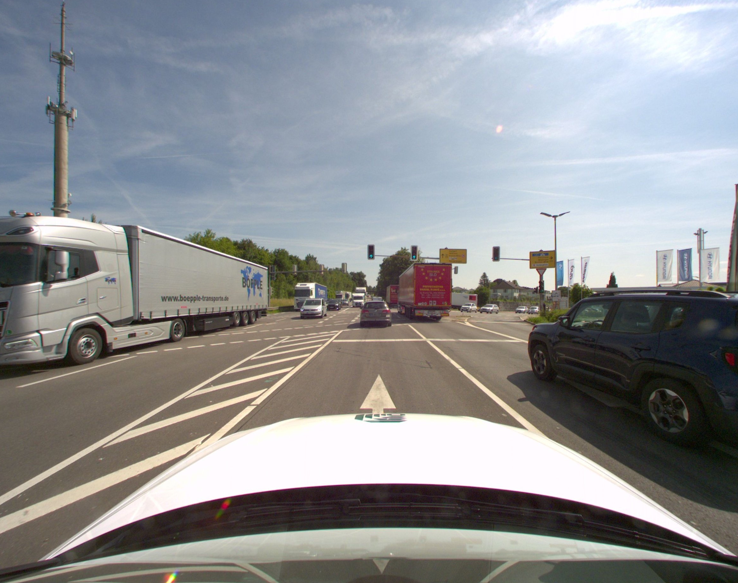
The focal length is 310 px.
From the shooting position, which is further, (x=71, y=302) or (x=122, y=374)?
(x=71, y=302)

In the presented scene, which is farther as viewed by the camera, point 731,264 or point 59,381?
point 731,264

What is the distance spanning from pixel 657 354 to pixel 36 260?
13900 millimetres

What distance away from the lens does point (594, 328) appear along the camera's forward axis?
4.51 metres

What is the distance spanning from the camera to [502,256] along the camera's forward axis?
2748 centimetres

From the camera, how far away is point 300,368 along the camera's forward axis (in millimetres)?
6835

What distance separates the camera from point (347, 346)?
1016cm

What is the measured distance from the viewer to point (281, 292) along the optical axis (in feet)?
261

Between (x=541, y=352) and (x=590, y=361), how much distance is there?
1.35 m

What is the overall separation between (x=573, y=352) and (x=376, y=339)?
7.64 m

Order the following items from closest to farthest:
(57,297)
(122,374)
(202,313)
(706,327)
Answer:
(706,327) < (122,374) < (57,297) < (202,313)

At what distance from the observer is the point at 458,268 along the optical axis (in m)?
41.9

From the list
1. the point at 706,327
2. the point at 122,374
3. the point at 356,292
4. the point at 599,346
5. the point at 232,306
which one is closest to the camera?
the point at 706,327

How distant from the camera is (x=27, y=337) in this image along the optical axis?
735 centimetres

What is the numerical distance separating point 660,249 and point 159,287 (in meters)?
48.8

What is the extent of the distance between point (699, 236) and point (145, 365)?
58.2m

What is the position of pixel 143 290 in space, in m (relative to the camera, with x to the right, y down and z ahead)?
(-7.49, -0.02, 10.43)

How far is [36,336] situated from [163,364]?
2.76m

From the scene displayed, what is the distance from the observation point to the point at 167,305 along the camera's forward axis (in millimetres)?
11647

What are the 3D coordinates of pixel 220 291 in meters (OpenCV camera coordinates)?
(-7.51, 0.02, 15.87)

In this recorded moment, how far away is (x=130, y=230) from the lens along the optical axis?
10559 mm

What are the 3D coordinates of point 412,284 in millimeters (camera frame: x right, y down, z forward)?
(3049, -444, 21489)

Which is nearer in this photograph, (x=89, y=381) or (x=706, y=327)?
(x=706, y=327)
